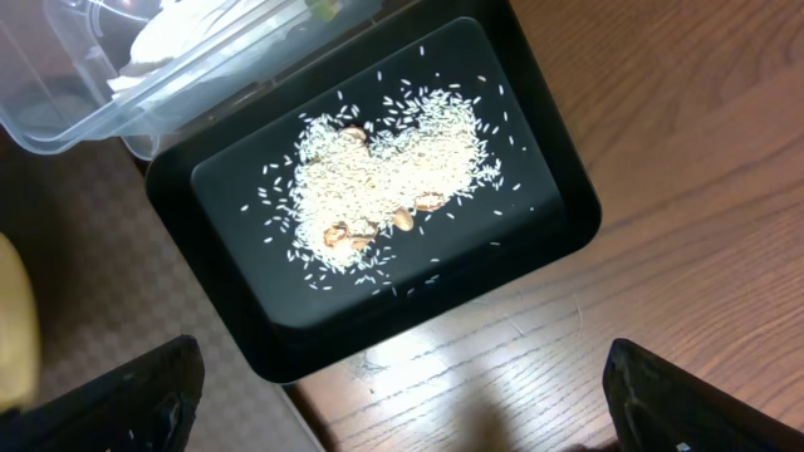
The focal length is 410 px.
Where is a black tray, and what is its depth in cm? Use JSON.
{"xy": [299, 327], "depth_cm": 33.3}
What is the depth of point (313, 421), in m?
0.350
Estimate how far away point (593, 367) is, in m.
0.327
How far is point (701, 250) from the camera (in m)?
0.306
